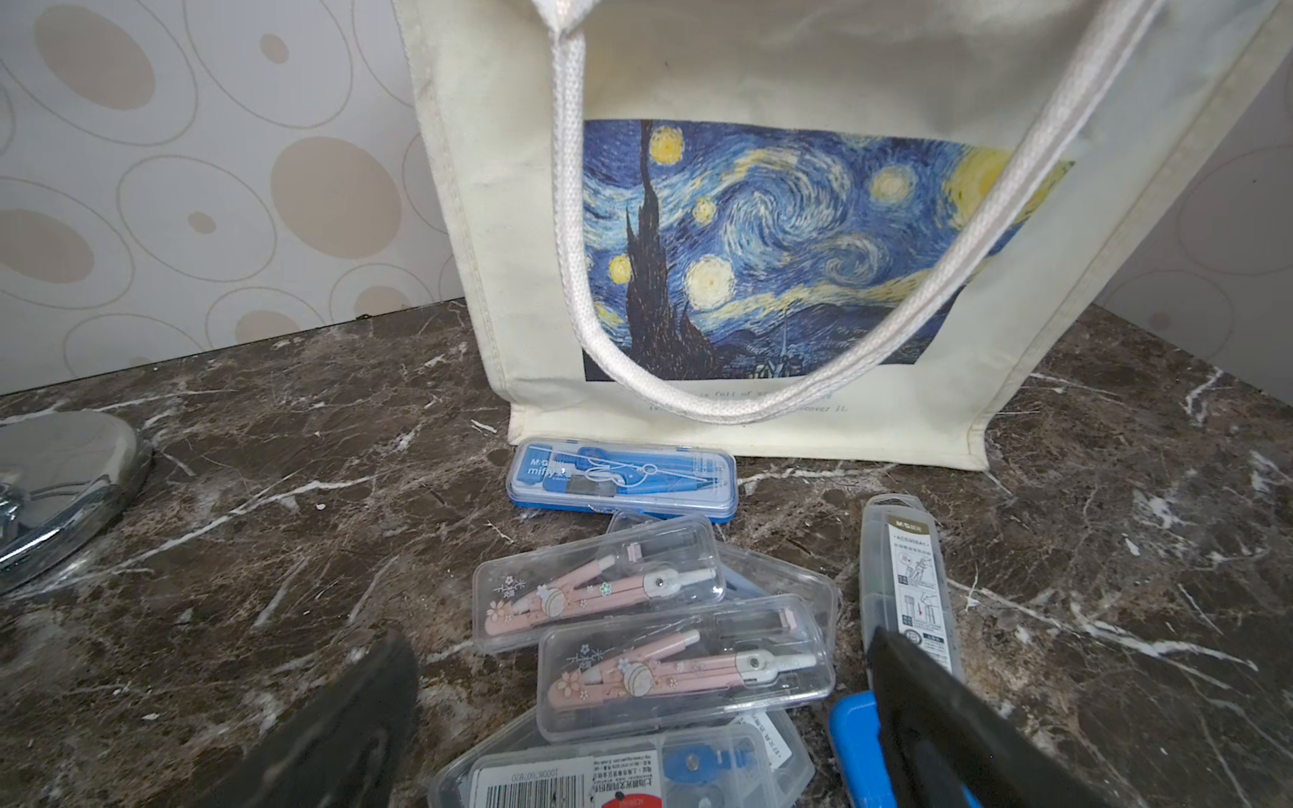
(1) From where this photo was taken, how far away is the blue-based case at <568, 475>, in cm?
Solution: I'd say 31.0 cm.
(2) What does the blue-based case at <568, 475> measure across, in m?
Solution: I'd put it at 0.045 m.
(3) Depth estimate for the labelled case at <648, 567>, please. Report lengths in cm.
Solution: Approximately 24.8 cm.
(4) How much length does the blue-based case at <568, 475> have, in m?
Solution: It measures roughly 0.156 m.
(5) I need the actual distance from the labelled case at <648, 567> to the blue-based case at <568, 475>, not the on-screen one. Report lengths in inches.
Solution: About 3.6 in.
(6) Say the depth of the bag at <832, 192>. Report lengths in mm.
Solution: Looks like 229 mm.
